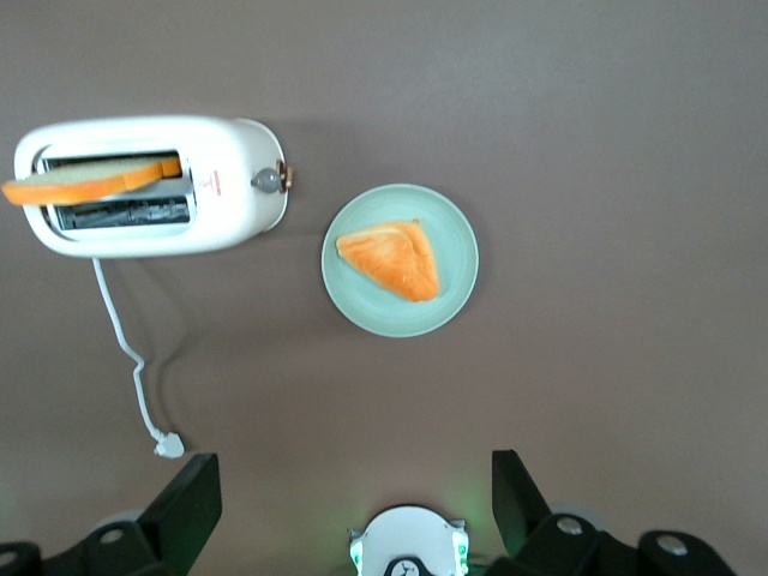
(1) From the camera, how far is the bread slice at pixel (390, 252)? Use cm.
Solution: 56.1
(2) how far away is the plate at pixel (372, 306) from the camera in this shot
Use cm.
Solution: 62.0
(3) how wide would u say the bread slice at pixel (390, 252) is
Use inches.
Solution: 3.6
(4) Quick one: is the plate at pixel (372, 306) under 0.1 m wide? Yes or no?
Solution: No
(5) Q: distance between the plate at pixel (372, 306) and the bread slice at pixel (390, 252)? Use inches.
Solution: 3.6
